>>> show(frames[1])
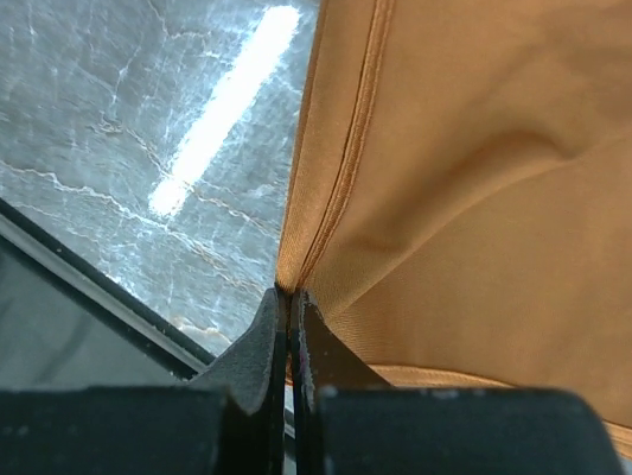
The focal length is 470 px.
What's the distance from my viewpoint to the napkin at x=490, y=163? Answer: Looks like 184 mm.
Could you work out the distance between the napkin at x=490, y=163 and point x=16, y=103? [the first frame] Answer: approx 209 mm
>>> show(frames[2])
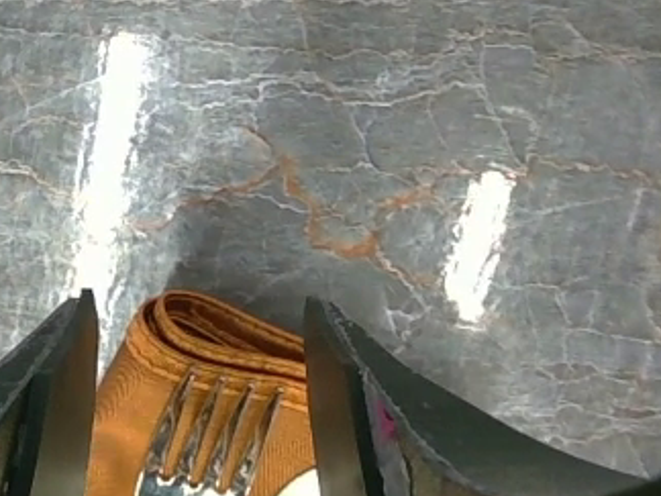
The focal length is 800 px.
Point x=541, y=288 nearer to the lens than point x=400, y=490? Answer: No.
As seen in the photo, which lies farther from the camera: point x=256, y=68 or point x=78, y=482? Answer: It's point x=256, y=68.
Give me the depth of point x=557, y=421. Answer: Somewhere near 199 mm.
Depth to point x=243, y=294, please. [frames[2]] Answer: Estimated at 190 mm.
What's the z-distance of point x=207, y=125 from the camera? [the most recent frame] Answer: Looks like 179 mm.
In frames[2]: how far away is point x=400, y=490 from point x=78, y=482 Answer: Around 63 mm, point to point.
